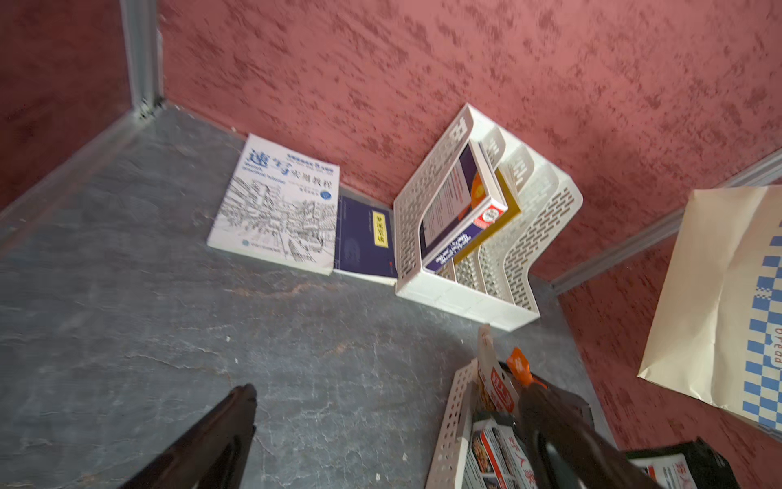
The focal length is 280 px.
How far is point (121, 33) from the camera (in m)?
0.422
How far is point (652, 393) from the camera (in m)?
0.673
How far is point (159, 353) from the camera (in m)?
0.312
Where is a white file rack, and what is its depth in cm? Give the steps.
Location: (482, 289)
Endpoints: (446, 311), (513, 135)
Apparent size = sqrt((513 - 446)^2 + (311 - 135)^2) = 188 px
Real size ≈ 37.4 cm
Depth = focal length * real size / apparent size = 280 * 37.4 / 188 = 55.7 cm
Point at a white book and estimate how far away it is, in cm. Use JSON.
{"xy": [275, 221], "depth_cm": 47.3}
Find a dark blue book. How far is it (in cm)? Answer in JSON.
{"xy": [365, 245], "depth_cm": 55.8}
